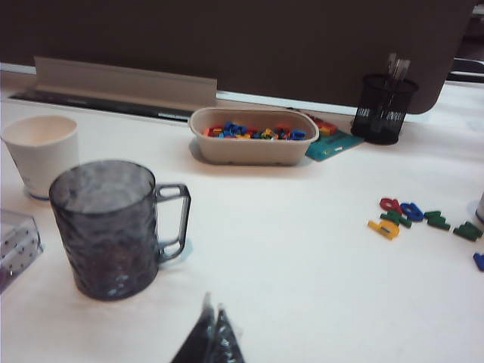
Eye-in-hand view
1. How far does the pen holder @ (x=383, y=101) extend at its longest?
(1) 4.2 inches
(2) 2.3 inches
(1)
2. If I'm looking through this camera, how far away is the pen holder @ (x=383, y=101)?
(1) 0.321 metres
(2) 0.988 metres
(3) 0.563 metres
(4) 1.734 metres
(3)
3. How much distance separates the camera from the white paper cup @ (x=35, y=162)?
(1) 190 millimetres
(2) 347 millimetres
(2)
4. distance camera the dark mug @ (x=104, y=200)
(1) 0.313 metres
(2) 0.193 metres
(1)
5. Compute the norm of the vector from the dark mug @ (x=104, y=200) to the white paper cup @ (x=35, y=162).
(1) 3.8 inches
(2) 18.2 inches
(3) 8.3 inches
(1)
